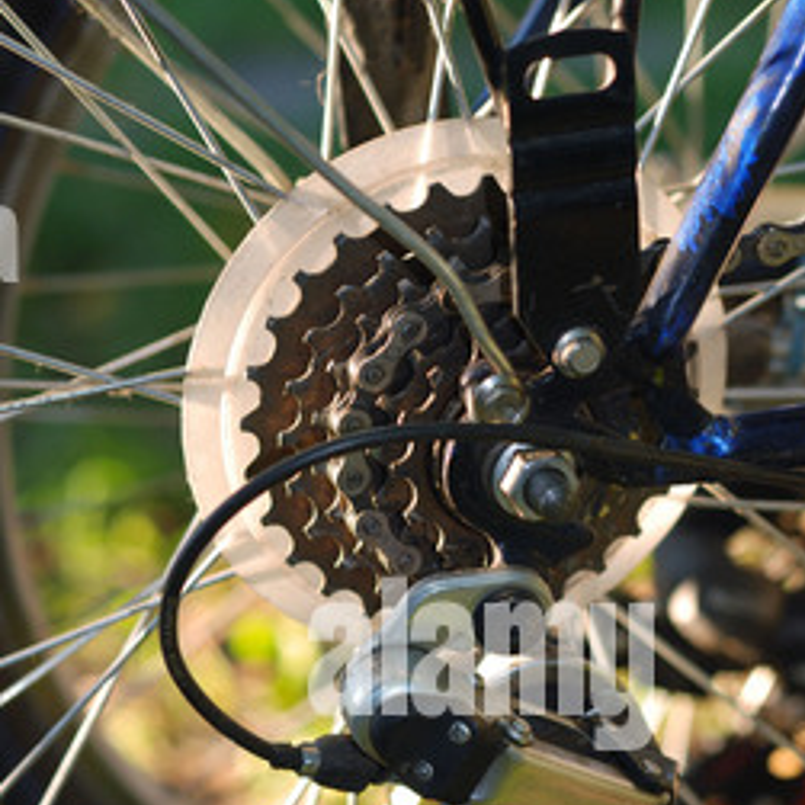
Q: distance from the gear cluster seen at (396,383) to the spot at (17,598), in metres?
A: 0.197 m.
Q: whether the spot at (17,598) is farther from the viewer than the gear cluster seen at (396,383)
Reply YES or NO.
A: YES.
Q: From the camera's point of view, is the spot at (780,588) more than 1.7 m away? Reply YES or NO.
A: NO.
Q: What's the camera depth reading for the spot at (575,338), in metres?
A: 0.684 m.
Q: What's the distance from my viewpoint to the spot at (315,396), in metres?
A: 0.706 m.
